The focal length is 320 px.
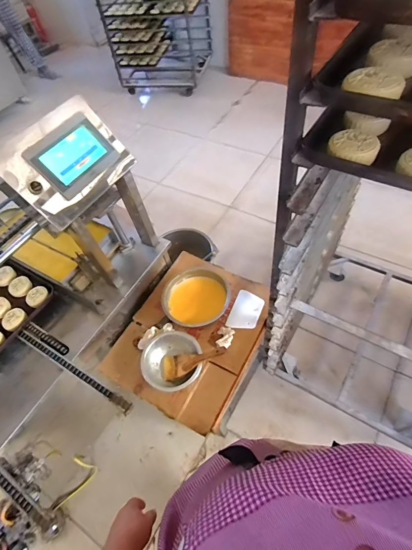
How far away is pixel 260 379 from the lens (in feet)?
4.90

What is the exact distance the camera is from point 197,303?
1.07m

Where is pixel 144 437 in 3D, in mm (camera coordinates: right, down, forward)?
(-271, 712, 1408)

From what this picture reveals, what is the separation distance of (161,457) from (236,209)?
142.7cm

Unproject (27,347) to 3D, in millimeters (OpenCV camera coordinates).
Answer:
(-557, 225, 1001)

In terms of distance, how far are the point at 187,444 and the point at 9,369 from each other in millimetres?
812

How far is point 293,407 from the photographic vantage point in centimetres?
142.7

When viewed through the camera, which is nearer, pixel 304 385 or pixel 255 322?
pixel 255 322

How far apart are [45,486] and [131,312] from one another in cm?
82.6

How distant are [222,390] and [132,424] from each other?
0.62 m

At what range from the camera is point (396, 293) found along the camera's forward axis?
5.389 feet

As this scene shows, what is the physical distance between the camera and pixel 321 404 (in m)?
1.42

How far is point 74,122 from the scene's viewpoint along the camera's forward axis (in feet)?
2.73

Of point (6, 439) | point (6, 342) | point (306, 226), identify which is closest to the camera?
point (306, 226)

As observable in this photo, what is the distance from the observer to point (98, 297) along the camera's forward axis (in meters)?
1.11

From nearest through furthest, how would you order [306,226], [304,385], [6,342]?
[306,226] < [6,342] < [304,385]

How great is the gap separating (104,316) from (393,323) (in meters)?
1.40

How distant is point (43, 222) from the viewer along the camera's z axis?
866 mm

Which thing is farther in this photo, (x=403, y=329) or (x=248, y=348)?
(x=403, y=329)

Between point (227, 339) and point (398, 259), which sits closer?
point (227, 339)

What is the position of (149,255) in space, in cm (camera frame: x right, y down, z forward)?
(-21.3, -7.2, 120.4)

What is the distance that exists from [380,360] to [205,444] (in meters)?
0.89

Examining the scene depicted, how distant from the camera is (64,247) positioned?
44.06 inches
